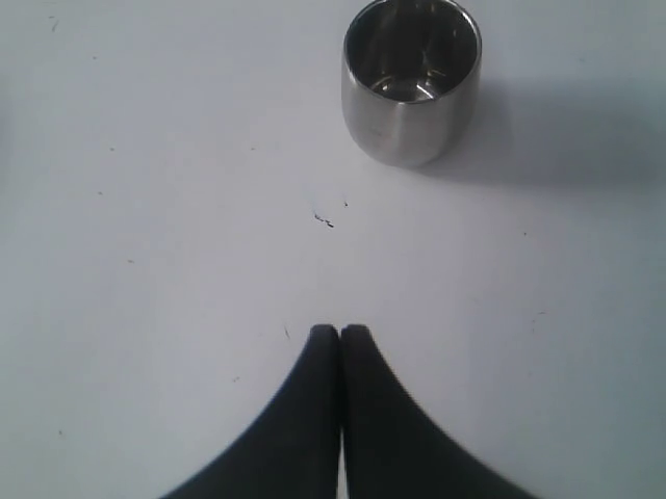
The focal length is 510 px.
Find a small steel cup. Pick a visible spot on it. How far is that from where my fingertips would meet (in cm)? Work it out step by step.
Where the fingertips would meet: pixel (338, 362), depth ≈ 12.0 cm
Small steel cup: pixel (412, 51), depth ≈ 29.8 cm
Ahead = object depth - fingertip depth = 29.8 - 12.0 = 17.8 cm
Right of the fingertips ≈ 4.5 cm
Down from the fingertips ≈ -13.3 cm
Total distance = √(ahead² + right² + down²) = √(17.8² + 4.5² + (-13.3)²) = 22.7 cm
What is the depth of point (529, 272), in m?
0.28
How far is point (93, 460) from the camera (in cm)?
26.7
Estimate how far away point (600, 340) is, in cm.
26.7
